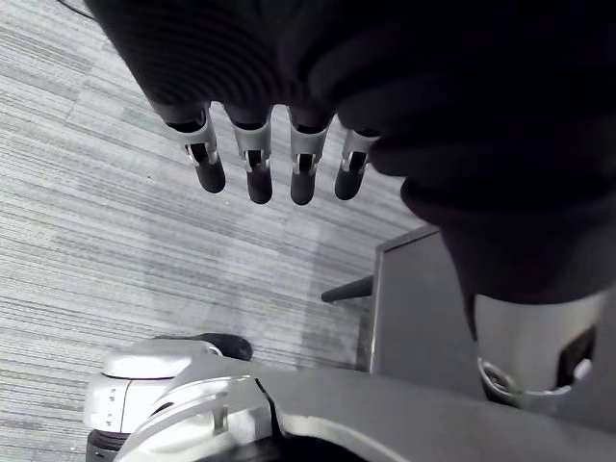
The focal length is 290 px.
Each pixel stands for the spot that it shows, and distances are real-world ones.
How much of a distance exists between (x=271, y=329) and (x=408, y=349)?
0.35 metres

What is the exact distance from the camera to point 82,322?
0.51 meters

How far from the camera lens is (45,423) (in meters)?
0.46

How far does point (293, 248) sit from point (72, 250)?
1.380ft

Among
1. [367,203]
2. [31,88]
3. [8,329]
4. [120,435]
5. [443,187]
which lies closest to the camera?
[443,187]

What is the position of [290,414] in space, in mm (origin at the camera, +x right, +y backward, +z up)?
(-7, -81, -48)

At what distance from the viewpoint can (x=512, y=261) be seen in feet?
0.18

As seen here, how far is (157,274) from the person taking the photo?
570 millimetres

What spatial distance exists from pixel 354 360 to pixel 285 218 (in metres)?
0.38

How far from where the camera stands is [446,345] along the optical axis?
0.31 metres

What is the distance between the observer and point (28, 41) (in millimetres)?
571

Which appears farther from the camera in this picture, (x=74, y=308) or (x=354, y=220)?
(x=354, y=220)

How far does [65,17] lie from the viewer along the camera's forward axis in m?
0.61

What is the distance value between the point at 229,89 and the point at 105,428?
0.30m

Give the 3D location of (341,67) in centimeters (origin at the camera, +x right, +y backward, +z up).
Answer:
(0.4, -4.9, 2.9)

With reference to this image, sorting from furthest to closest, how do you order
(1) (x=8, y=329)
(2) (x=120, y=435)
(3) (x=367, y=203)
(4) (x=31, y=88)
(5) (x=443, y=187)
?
(3) (x=367, y=203), (4) (x=31, y=88), (1) (x=8, y=329), (2) (x=120, y=435), (5) (x=443, y=187)

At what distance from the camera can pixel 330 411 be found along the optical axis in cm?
7.7

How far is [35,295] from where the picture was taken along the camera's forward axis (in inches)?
19.38

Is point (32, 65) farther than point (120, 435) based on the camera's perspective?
Yes

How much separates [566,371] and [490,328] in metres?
0.02

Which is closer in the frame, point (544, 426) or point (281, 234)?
point (544, 426)

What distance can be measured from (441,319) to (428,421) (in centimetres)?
28.5

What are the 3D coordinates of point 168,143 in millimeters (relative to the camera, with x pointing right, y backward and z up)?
(-317, -632, 210)
